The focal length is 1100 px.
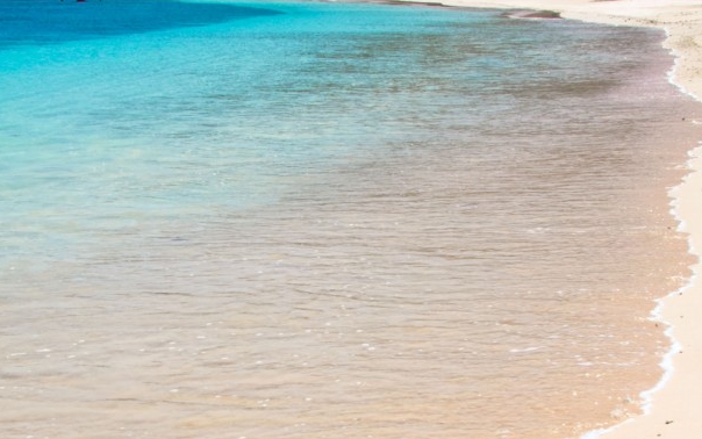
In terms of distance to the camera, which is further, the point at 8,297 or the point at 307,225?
the point at 307,225

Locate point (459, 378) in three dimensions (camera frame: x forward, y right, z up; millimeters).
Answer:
(5550, 554, -809)

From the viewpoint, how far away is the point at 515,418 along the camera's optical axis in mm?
5046

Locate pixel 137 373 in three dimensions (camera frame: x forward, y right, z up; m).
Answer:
(5.80, -1.12, -0.82)

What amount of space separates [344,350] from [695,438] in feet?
6.82

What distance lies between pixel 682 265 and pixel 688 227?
1.21m

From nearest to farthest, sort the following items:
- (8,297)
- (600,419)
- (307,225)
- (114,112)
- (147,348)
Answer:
(600,419), (147,348), (8,297), (307,225), (114,112)

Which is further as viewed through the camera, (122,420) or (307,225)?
(307,225)

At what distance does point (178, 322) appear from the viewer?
6.70 meters

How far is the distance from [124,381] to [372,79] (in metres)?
18.2

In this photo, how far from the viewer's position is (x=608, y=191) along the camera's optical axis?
33.9ft

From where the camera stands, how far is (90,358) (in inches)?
240

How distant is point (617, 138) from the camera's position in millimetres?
13689

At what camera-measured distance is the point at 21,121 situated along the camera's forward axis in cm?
1820

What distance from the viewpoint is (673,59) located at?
81.4ft

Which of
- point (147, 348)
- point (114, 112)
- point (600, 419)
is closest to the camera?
point (600, 419)

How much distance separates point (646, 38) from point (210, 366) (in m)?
28.9

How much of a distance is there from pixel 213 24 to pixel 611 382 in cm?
5242

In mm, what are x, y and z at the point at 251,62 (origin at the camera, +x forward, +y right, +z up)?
(30054, -2658, 4202)

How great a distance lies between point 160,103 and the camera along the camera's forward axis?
20201 mm

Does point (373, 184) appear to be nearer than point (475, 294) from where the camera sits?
No

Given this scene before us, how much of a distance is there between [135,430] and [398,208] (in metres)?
5.20

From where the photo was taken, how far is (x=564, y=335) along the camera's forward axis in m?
6.19
